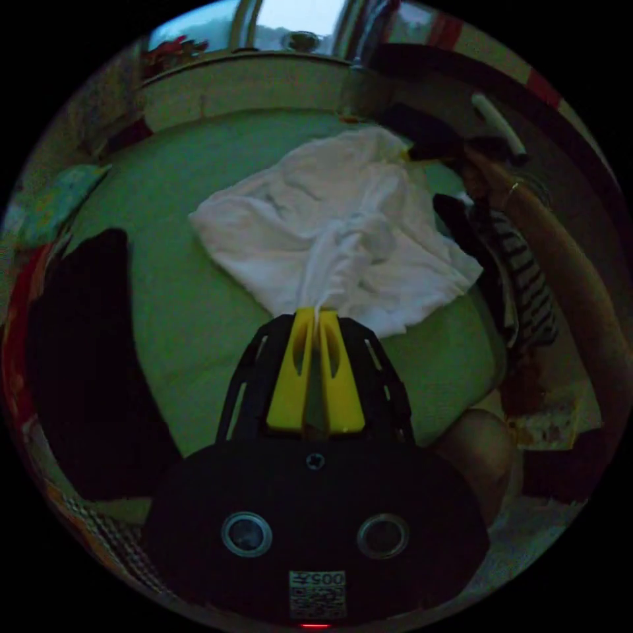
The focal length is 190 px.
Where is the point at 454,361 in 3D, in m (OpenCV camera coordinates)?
(0.281, 0.079, 0.323)

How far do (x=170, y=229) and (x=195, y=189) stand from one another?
0.144 meters

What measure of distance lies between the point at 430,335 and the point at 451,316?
0.081 meters

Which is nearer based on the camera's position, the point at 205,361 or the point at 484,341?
the point at 205,361

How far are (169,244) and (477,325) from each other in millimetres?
722

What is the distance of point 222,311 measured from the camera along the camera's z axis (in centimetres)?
27.6

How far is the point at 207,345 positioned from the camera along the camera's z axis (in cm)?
26.3

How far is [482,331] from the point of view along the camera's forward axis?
1.182ft

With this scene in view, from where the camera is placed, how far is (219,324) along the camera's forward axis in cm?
27.4

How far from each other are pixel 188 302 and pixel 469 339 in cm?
57.8

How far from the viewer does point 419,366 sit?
11.93 inches

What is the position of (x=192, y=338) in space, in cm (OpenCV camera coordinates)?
(-20.9, 2.4, 26.1)

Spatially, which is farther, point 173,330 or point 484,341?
point 484,341

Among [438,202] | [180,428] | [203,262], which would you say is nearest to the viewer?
[180,428]

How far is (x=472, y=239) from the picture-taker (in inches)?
15.07

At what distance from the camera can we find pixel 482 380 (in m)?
0.332

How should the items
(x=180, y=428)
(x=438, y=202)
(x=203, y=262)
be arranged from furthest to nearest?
(x=438, y=202), (x=203, y=262), (x=180, y=428)

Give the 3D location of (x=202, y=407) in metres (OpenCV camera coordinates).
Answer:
(-0.180, 0.128, 0.234)

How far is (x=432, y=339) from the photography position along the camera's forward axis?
319mm

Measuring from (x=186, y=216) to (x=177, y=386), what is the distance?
14.19 inches

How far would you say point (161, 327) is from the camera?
0.251 metres

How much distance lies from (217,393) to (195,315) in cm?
13.4
